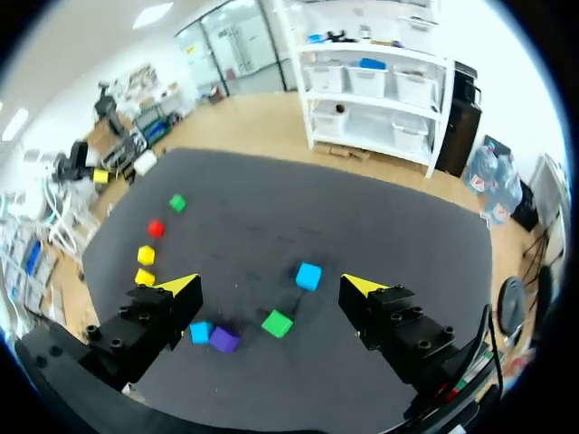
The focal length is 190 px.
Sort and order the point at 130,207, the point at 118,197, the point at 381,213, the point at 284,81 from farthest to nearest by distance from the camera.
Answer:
the point at 284,81 → the point at 118,197 → the point at 130,207 → the point at 381,213

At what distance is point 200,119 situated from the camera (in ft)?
10.106

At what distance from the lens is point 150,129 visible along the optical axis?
2.841 meters

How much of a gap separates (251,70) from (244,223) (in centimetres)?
376.0

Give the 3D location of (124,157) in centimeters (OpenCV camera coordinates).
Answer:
(-258.7, -89.6, 239.8)

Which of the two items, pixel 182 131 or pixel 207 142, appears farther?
pixel 182 131

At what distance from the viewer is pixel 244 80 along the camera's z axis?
3199mm

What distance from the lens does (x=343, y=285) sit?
10.2 centimetres

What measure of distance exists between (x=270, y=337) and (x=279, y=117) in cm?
254.4

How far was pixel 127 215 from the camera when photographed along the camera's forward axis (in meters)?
0.525

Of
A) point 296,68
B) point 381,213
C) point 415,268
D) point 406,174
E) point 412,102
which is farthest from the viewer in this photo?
point 406,174

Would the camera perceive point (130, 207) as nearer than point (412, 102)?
Yes

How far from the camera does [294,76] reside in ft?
9.077

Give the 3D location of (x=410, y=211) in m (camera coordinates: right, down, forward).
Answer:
(0.269, 0.001, 0.318)

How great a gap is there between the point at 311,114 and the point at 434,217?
55.25 inches

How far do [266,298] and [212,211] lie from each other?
0.818 ft

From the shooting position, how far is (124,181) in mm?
2470

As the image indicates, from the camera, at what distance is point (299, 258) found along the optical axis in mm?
317

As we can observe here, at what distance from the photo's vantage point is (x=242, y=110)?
2.834m

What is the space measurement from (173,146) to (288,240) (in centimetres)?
304.4

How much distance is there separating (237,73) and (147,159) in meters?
2.540

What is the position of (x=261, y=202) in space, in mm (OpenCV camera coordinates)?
(-32, -16, 418)

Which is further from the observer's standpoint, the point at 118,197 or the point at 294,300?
the point at 118,197
